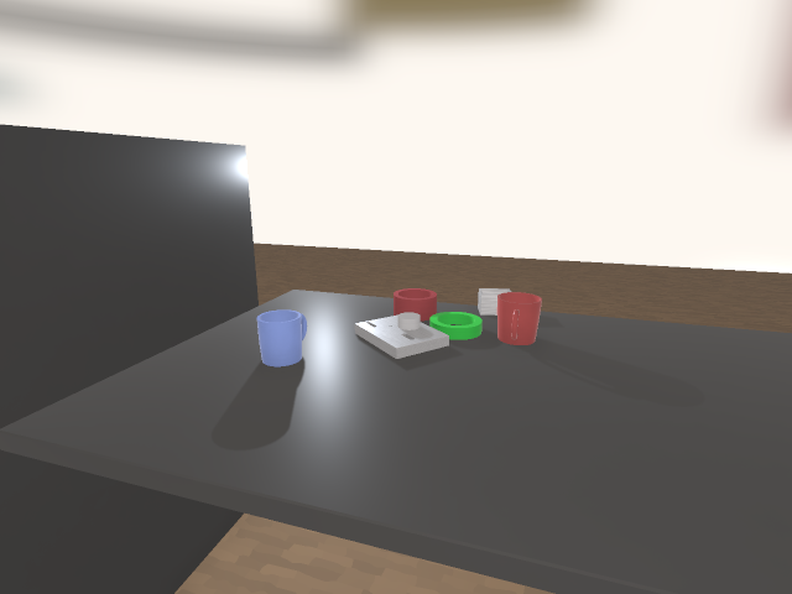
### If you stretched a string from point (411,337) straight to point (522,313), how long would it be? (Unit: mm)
206

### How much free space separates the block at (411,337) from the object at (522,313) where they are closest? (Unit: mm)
102

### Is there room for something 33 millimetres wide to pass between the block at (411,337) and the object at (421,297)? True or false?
false

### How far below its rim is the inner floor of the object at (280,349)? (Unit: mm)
74

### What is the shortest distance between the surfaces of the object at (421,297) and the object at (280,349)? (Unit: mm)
232

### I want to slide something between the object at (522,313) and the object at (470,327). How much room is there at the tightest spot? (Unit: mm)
31

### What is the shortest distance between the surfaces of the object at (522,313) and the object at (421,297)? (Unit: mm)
155

